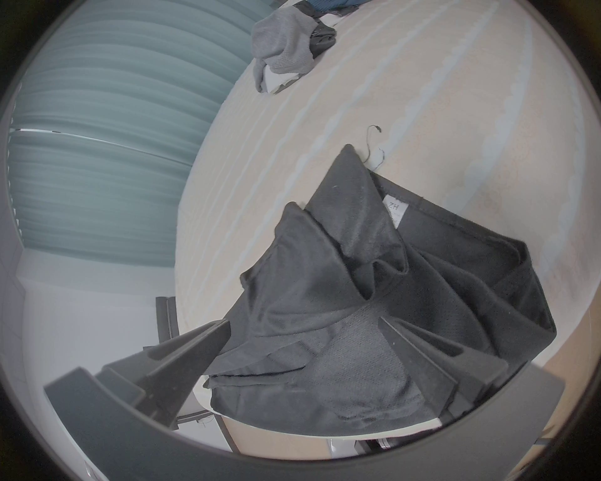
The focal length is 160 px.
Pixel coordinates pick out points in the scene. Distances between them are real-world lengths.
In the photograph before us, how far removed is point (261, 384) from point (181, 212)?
116.3 cm

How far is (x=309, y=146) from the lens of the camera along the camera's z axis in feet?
0.608

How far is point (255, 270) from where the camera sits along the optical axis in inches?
8.03

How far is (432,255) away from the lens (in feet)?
0.282

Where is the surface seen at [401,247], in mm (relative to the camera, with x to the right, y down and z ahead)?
(67, 4, 98)

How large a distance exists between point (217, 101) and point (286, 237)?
1477 millimetres

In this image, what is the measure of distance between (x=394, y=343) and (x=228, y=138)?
2.011 feet

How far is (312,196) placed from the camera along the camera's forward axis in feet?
0.520

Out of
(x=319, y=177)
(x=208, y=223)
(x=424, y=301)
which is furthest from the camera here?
(x=208, y=223)

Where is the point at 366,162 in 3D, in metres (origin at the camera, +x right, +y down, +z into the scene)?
(0.061, -0.073, 0.135)

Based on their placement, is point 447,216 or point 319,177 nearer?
point 447,216

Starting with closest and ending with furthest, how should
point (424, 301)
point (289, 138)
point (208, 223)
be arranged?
1. point (424, 301)
2. point (289, 138)
3. point (208, 223)

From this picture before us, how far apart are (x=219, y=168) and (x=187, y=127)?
1103 millimetres

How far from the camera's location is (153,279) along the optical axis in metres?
1.730

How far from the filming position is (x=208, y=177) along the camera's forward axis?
519 millimetres

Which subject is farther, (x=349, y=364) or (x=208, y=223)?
(x=208, y=223)

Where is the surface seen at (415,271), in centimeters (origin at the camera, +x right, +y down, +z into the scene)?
(7.3, 2.0, 8.9)

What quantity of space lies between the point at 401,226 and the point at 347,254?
4.5 centimetres

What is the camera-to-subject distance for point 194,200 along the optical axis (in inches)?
25.36

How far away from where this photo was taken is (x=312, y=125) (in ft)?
0.615

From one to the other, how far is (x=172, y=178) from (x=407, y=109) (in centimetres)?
176.4

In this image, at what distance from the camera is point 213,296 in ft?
1.112

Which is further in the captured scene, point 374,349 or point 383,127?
point 383,127
